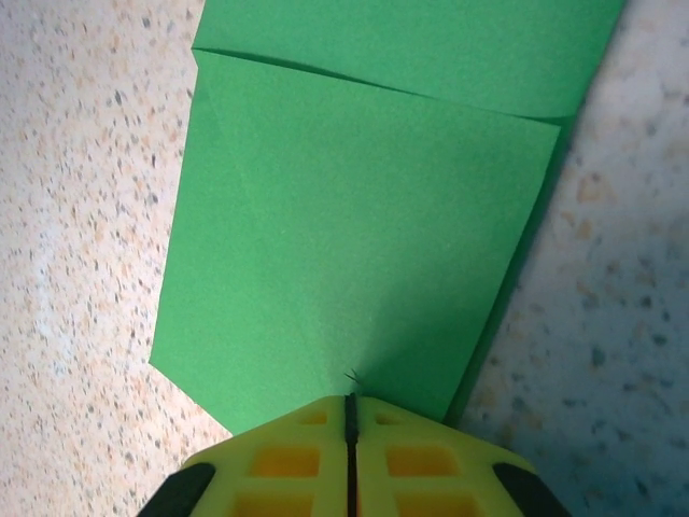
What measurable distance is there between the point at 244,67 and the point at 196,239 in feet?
0.158

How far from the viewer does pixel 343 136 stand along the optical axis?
0.088 meters

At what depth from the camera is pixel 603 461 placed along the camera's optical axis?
2.70 inches

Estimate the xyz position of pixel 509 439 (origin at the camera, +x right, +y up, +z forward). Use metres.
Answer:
(0.030, -0.032, 0.077)

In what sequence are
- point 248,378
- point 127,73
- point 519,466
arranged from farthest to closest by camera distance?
point 127,73
point 248,378
point 519,466

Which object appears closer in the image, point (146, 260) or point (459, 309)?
point (459, 309)

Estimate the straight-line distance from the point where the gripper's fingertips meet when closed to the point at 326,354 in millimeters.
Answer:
15

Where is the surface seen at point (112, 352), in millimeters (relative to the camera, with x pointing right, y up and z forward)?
(-86, -33, 154)

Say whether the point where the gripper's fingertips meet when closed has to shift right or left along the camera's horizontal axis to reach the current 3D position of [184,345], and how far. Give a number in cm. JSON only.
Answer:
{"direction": "left", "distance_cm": 5.0}

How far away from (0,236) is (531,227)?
0.802 feet

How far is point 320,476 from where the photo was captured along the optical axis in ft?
0.195

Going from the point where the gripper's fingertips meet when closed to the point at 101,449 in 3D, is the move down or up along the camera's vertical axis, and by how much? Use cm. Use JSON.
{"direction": "down", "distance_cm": 3.9}

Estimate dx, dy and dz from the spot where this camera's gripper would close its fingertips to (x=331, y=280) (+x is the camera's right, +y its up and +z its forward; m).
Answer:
(-0.005, 0.031, 0.001)

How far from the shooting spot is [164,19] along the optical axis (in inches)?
4.87

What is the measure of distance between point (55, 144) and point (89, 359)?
0.087 m

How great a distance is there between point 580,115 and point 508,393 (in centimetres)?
4.9

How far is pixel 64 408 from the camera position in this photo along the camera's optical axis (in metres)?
0.181

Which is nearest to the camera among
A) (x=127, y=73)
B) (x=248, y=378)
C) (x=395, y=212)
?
(x=395, y=212)

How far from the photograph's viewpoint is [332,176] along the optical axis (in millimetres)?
90

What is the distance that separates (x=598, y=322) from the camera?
6.8cm

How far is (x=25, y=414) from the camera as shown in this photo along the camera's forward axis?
206mm

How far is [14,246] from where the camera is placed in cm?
19.9

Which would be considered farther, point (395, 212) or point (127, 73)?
point (127, 73)

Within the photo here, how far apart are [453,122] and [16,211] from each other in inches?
8.26

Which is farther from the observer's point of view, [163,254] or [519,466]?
[163,254]

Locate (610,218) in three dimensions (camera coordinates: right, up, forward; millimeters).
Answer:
(42, 7, 66)
